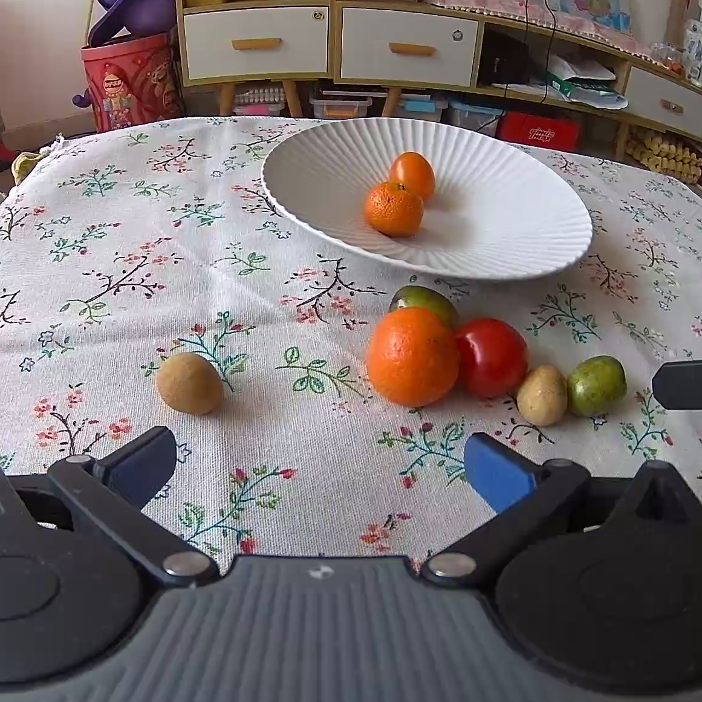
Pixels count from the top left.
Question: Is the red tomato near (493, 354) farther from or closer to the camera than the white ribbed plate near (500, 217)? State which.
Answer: closer

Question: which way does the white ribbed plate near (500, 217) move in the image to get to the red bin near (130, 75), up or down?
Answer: up

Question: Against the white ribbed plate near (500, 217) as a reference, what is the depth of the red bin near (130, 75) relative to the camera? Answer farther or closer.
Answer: farther

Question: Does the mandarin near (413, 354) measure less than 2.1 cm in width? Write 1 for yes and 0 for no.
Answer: 0

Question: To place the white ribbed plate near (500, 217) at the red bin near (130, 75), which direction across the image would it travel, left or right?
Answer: left

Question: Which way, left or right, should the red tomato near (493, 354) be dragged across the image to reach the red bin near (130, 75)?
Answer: left

